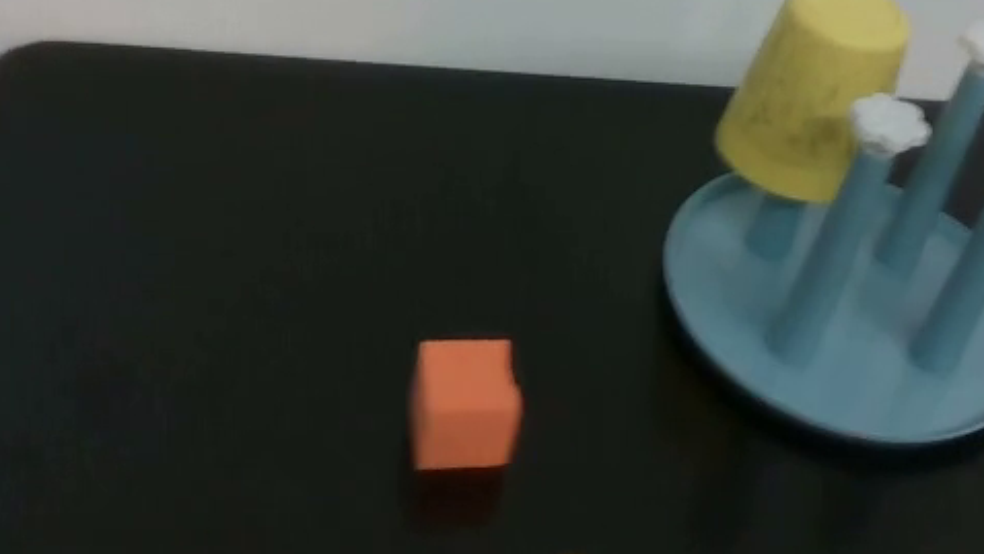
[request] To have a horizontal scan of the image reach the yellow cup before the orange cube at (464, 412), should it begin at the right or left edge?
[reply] right
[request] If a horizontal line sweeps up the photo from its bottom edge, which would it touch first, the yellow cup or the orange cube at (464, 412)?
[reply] the orange cube
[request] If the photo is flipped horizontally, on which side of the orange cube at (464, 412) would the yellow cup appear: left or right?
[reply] left
